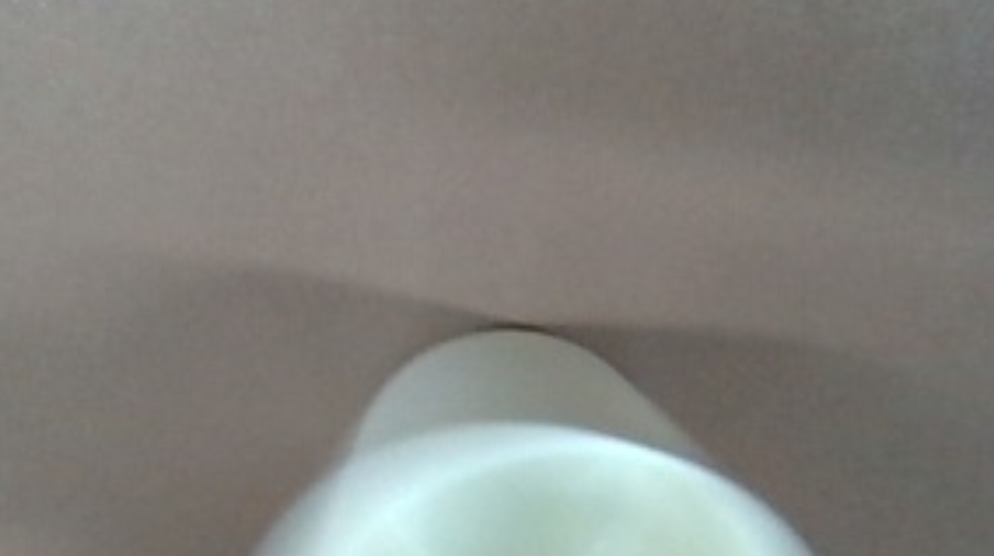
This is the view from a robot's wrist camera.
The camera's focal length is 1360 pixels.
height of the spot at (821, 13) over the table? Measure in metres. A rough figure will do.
0.00 meters
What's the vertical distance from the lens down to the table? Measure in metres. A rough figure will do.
0.24 meters
